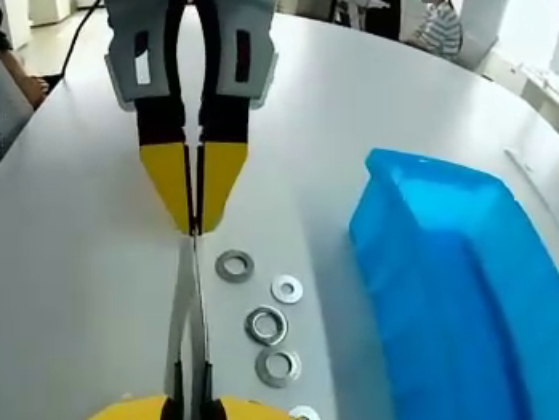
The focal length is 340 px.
### So how far away from us is pixel (175, 172) in this picture in cm?
approx. 14.7 cm

### Depth estimate for pixel (149, 204), please. (Unit: cm)
approx. 18.1 cm

### whether pixel (197, 257) is farther from the viewer than pixel (349, 162)
Write 1 for yes and 0 for no.
0

### Measure pixel (149, 204) to pixel (175, 172), straight line. (Unit: cm)
approx. 4.6 cm

